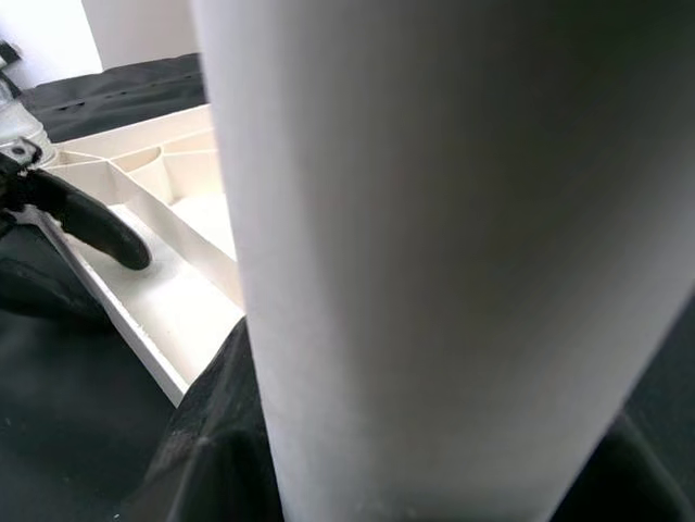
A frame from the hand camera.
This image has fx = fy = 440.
The point at <4, 184> from the point at <249, 412>, distance (cm)? No need to be exact. Tell me briefly.
Roughly 26 centimeters in a straight line.

How distant is the point at <563, 32> from the point at <285, 345> (cm)? No need to be exact. Tell me briefly.
Just about 5 centimeters.

camera to the point at <249, 412> distance pls
Answer in cm. No need to be exact. Tell me briefly.
Estimated at 6 centimeters.

Is the point at <285, 345> more distant from the camera than 3.7 centimeters? (yes/no)
yes

